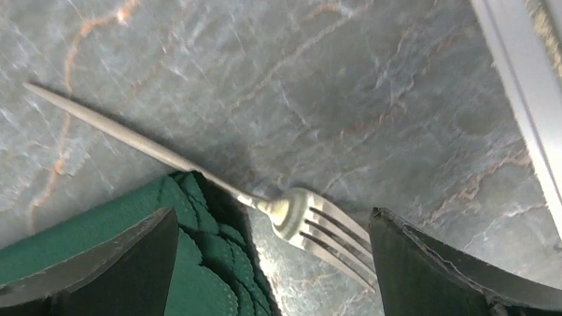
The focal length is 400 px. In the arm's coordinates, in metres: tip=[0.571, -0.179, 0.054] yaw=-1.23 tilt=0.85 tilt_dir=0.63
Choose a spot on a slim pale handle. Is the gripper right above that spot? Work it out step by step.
Slim pale handle: at (88, 115)
Spot straight below the gripper: (300, 199)
Error right in the picture ≈ -0.118 m
Error up in the picture ≈ 0.041 m
Picture right, in the arm's axes = (cos(yaw), sin(yaw)) = (cos(-1.23), sin(-1.23)) = (0.334, -0.942)
Picture up, in the arm's axes = (-sin(yaw), cos(yaw)) = (0.942, 0.334)
Move = error right × picture right + error up × picture up = -0.118 × (0.334, -0.942) + 0.041 × (0.942, 0.334) = (-0.001, 0.125) m
Goal = tip + move = (0.571, -0.179) + (-0.001, 0.125) = (0.570, -0.054) m
Length of the move = √((-0.001)² + 0.125²) = 0.125 m
Lined up (within 0.02 m)? 0.125 ≥ 0.02, so no
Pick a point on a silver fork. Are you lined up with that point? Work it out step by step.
Silver fork: at (310, 222)
Spot straight below the gripper: (300, 199)
Error right in the picture ≈ 0.005 m
Error up in the picture ≈ -0.011 m
Picture right, in the arm's axes = (cos(yaw), sin(yaw)) = (cos(-1.23), sin(-1.23)) = (0.334, -0.942)
Picture up, in the arm's axes = (-sin(yaw), cos(yaw)) = (0.942, 0.334)
Move = error right × picture right + error up × picture up = 0.005 × (0.334, -0.942) + (-0.011) × (0.942, 0.334) = (-0.009, -0.008) m
Goal = tip + move = (0.571, -0.179) + (-0.009, -0.008) = (0.562, -0.187) m
Length of the move = √((-0.009)² + (-0.008)²) = 0.012 m
Lined up (within 0.02 m)? 0.012 < 0.02, so yes
